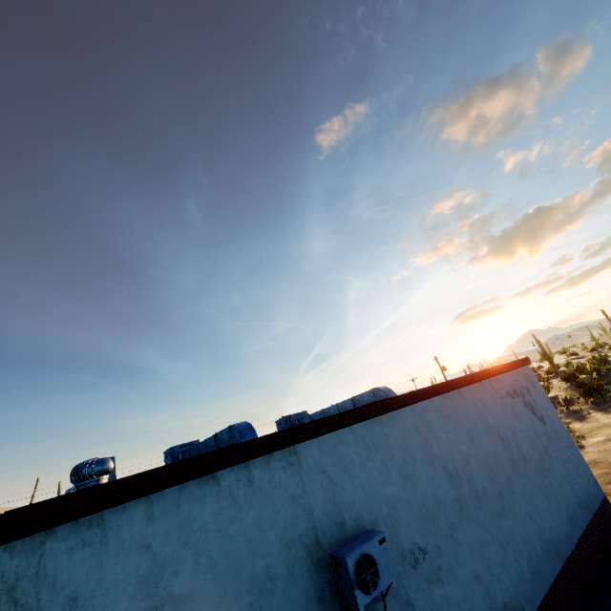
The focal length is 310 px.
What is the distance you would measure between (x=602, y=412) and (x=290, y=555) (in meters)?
28.4

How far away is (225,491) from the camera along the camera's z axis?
13.1ft

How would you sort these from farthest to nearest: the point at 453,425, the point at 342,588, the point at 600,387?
the point at 600,387 > the point at 453,425 > the point at 342,588

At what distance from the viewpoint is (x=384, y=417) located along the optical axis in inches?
236

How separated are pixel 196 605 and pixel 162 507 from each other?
3.46 feet

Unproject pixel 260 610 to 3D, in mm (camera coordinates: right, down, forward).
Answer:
(-532, 3578, 3584)

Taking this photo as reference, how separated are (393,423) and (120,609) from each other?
473cm

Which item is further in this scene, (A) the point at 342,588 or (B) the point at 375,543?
(B) the point at 375,543

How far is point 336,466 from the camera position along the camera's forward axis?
4965 mm

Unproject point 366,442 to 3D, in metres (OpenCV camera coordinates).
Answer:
(1.09, 2.46, 5.49)

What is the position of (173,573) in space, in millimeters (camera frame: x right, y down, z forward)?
(-1450, 2936, 3350)

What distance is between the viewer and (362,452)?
535cm

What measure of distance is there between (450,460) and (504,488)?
174cm

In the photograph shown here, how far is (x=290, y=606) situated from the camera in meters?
3.76

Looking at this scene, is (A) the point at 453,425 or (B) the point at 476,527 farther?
(A) the point at 453,425

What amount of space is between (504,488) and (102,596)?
7.60 m

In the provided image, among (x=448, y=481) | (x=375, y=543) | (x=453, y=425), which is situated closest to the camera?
(x=375, y=543)

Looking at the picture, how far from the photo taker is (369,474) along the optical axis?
5.22m

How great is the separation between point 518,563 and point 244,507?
19.3ft

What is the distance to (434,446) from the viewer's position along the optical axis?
249 inches

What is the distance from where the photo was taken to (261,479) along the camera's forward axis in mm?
4273

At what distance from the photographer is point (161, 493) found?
11.9ft

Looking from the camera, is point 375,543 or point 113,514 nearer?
point 113,514
